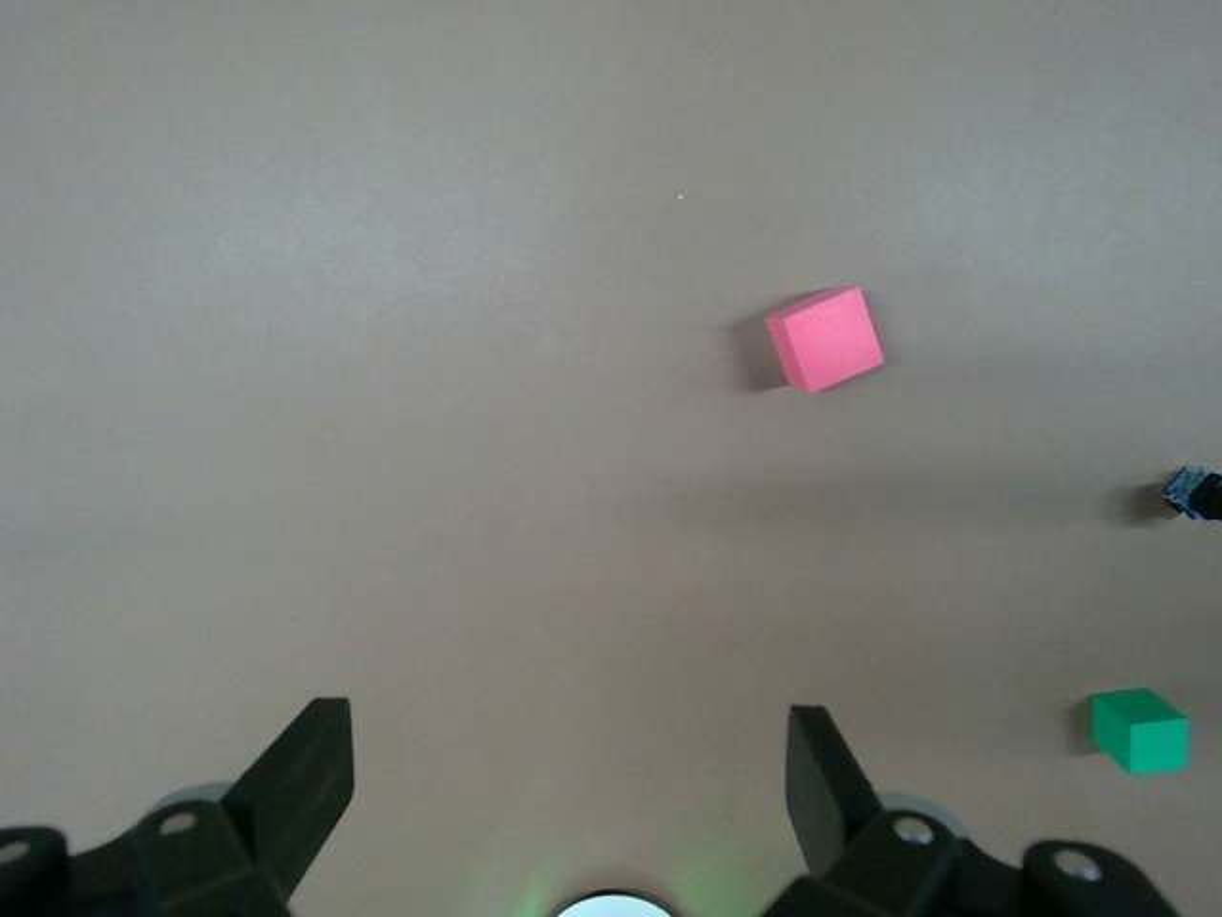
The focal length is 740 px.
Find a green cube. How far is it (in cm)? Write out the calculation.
Position in the image: (1138, 726)
Edges: (1140, 688), (1140, 774)
Apparent span = 774 − 688 = 86 px
Physical span ≈ 7.4 cm
Distance = focal length × physical span / apparent span = 740 × 7.4 / 86 = 63.7 cm
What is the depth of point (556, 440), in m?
0.61
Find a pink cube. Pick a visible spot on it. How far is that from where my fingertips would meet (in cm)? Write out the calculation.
Where the fingertips would meet: at (570, 746), depth ≈ 16.4 cm
Pink cube: at (825, 339), depth ≈ 53.7 cm
Forward = object depth − fingertip depth = 53.7 − 16.4 = 37.3 cm
Right of the fingertips ≈ 16.2 cm
Down from the fingertips ≈ -15.5 cm
Total distance = √(forward² + right² + down²) = √(37.3² + 16.2² + (-15.5)²) = 43.5 cm
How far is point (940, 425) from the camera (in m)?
0.61
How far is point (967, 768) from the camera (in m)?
0.69
